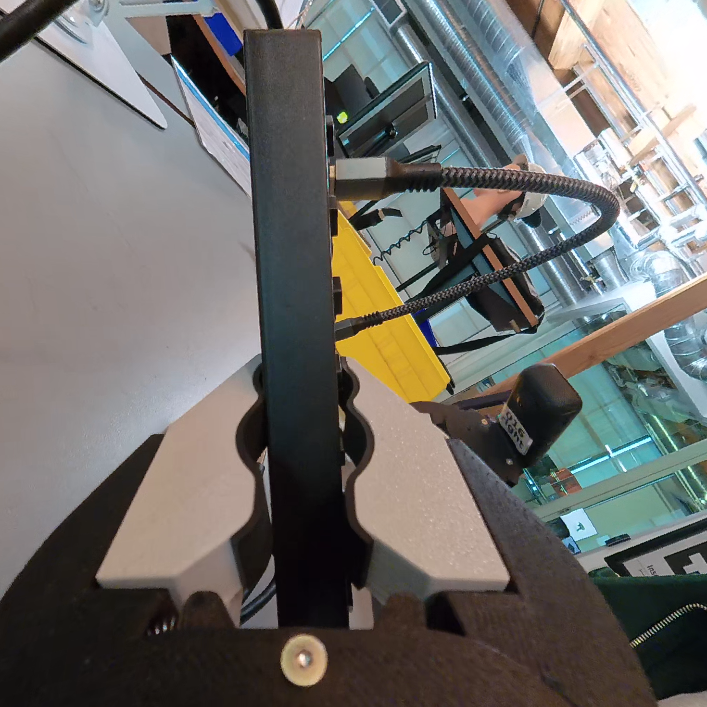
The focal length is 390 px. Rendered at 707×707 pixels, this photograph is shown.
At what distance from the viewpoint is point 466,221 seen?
1858mm

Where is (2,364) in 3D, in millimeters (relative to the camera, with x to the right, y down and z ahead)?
(-121, 4, 120)

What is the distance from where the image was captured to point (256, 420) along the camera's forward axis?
10.0 centimetres

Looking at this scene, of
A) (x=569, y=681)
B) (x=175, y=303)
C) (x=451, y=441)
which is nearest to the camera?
(x=569, y=681)

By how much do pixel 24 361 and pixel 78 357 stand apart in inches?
0.91

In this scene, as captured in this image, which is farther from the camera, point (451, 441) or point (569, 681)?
point (451, 441)

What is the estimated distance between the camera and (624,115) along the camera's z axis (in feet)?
15.210

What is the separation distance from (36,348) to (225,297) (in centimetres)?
18.8

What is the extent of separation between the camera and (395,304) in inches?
20.45

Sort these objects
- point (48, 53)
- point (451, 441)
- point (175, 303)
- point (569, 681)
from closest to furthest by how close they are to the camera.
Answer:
point (569, 681) < point (451, 441) < point (175, 303) < point (48, 53)

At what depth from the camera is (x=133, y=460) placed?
0.260ft

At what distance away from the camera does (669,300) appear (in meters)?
2.791

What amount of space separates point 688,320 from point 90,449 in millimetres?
4750

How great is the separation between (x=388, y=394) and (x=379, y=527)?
0.047 meters

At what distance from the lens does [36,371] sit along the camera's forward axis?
0.427 feet

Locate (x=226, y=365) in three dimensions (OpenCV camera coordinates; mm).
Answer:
(-88, 10, 256)

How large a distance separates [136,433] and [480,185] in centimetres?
16.3

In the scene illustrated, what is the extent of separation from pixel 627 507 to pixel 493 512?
582.7 centimetres

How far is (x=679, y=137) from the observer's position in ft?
13.103

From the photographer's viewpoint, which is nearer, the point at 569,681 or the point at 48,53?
the point at 569,681

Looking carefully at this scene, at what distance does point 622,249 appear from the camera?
15.268 ft

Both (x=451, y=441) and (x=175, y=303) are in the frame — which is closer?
(x=451, y=441)

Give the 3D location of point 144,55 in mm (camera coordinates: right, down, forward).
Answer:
(-287, -396, 542)
